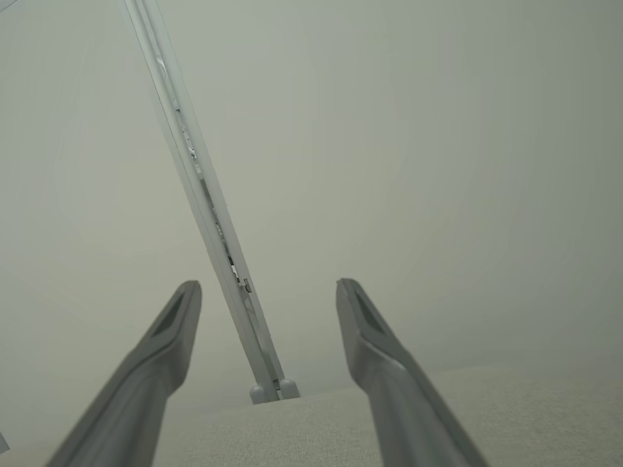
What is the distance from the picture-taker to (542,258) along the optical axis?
0.639 meters

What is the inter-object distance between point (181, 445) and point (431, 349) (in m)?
0.496

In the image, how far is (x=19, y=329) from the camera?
78.5 centimetres

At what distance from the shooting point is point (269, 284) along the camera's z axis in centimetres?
71.2

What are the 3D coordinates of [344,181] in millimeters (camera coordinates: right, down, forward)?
(60, -99, 649)

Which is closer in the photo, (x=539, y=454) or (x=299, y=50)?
(x=539, y=454)

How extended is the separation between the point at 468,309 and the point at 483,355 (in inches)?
3.86

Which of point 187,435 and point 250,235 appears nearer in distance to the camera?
point 187,435

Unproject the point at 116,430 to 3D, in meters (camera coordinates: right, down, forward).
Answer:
(-0.036, 0.037, 0.057)

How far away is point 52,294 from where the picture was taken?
75.5cm

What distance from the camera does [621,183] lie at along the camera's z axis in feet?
1.962

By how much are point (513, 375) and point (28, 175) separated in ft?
3.251

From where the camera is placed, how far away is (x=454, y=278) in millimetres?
664

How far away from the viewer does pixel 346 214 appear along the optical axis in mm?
662

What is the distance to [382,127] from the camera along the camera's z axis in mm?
622

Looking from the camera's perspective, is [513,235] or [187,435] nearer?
[187,435]

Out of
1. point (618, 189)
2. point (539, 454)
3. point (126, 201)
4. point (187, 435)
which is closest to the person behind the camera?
point (539, 454)

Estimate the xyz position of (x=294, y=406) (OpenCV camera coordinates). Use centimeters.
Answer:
(-2.3, 23.6, 45.7)

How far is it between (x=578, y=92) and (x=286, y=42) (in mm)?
486

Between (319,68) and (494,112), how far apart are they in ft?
1.002

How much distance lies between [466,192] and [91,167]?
30.16 inches

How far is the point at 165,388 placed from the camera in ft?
0.244

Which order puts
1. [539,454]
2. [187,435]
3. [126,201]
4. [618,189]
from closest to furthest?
1. [539,454]
2. [187,435]
3. [618,189]
4. [126,201]
